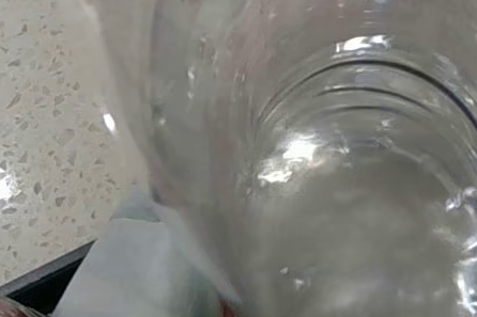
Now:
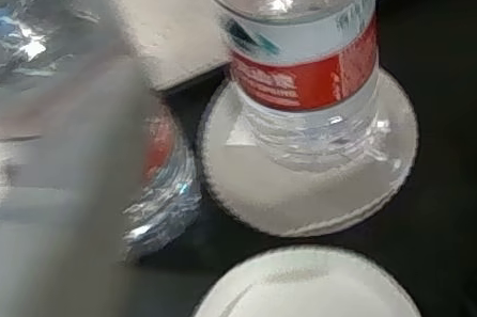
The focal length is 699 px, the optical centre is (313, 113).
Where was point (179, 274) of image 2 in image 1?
out of view
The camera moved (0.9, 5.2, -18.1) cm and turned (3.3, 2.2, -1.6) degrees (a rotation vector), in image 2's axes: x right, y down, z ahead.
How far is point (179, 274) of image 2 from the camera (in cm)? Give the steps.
Same point in image 1: out of view, so can't triangulate
Estimated depth ≈ 33.3 cm
